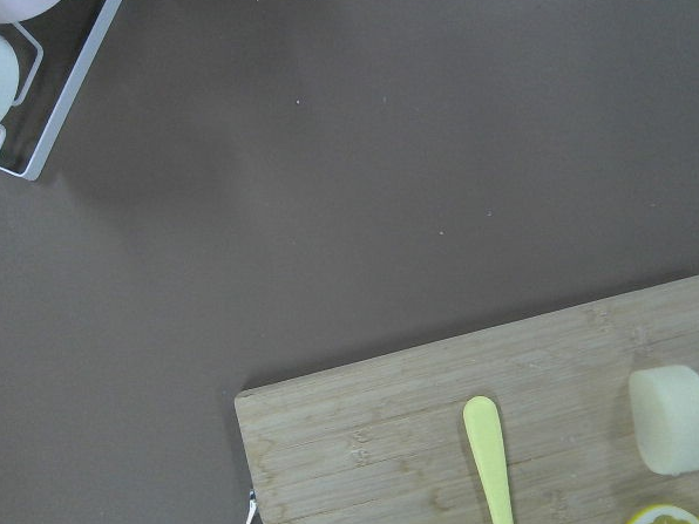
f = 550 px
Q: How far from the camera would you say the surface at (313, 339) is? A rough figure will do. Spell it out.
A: thirty-seven centimetres
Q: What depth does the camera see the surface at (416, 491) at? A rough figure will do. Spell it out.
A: thirty-five centimetres
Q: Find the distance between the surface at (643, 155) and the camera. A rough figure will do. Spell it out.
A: thirty-eight centimetres
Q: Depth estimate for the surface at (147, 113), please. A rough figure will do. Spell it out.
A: thirty-eight centimetres
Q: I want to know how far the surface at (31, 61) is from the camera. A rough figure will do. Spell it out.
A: thirty-six centimetres
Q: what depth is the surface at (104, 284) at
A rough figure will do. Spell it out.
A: thirty-seven centimetres
